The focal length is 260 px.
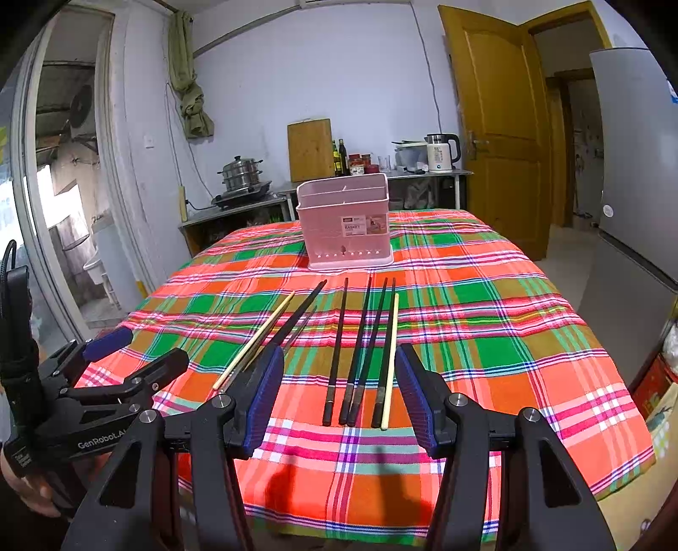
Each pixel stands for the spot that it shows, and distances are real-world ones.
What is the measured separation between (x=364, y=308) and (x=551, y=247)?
2.557m

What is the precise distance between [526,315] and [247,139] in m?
1.989

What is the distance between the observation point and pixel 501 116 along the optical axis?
119.0 centimetres

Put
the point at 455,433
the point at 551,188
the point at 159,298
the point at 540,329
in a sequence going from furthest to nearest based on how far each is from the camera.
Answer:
the point at 551,188 → the point at 159,298 → the point at 540,329 → the point at 455,433

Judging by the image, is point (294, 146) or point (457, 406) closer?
point (457, 406)

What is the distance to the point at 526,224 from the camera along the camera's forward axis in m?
1.552

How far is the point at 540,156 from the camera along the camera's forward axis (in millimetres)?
1291

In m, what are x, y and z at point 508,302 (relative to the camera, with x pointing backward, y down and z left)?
(-0.273, 0.023, -0.213)

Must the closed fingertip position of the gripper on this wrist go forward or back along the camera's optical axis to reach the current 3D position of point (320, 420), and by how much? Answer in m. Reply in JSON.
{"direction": "forward", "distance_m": 0.064}

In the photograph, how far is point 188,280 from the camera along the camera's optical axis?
0.493 meters

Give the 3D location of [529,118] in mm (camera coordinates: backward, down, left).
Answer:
(-1163, -1163, -1345)

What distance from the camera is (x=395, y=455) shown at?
153 mm

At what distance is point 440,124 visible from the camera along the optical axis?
61.41 inches

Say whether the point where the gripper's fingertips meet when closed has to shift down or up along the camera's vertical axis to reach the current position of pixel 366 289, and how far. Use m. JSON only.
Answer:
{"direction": "up", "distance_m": 0.029}

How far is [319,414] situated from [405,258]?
308mm

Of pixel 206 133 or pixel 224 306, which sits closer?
pixel 224 306

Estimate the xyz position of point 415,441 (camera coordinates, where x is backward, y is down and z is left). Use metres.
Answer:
(-0.160, 0.115, -0.058)

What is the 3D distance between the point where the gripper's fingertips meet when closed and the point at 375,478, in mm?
98

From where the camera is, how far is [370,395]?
0.211 meters

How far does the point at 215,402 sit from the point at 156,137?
1.764 metres

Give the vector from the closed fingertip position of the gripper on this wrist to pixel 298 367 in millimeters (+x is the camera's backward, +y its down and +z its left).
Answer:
(-124, 48, 40)

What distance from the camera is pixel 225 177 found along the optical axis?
57.96 inches

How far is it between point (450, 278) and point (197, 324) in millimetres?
377

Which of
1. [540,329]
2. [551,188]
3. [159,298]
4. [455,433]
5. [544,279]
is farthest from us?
[551,188]

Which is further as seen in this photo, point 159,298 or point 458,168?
point 458,168

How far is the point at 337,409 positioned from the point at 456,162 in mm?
1671

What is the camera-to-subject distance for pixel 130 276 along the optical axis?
146.0 cm
